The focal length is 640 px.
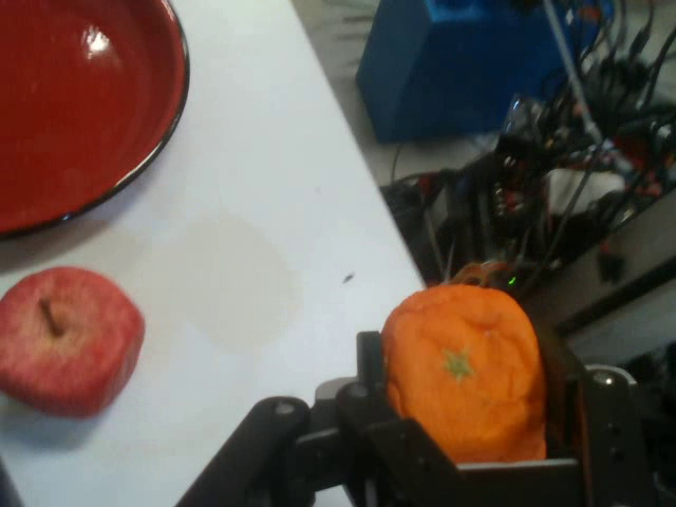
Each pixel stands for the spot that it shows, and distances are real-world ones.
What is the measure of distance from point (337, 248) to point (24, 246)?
18.2cm

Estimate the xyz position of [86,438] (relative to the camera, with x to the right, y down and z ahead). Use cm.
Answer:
(-12.9, 9.5, 33.0)

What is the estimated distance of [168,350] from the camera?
0.358m

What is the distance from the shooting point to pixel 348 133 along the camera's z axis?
0.448m

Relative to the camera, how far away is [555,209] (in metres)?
0.698

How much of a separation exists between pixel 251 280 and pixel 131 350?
0.097 meters

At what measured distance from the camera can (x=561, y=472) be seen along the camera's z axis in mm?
110

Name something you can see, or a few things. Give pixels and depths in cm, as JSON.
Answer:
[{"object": "red plate", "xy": [74, 106], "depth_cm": 40.5}, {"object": "apple", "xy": [64, 338], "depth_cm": 29.2}, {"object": "orange fruit", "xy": [464, 370], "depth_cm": 15.7}]

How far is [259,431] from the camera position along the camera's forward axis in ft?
0.407

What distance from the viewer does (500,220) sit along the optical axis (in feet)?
2.394

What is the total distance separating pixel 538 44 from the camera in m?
0.985

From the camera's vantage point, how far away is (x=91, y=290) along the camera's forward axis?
0.303 meters

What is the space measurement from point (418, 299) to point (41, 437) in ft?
0.788

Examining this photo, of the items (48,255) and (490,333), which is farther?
(48,255)

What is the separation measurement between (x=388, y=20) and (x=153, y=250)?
0.765m

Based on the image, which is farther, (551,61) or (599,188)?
(551,61)

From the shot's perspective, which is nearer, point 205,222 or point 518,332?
point 518,332

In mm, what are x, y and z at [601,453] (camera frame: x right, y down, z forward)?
(44, 34, 107)
